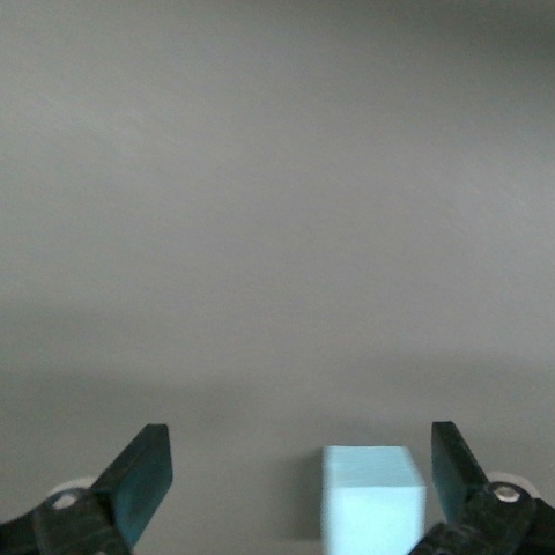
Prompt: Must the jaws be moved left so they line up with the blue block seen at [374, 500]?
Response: no

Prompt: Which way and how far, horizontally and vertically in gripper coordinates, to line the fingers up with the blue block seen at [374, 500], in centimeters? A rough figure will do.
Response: right 4 cm and down 9 cm

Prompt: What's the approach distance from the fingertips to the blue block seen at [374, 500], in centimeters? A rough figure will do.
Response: 12 cm

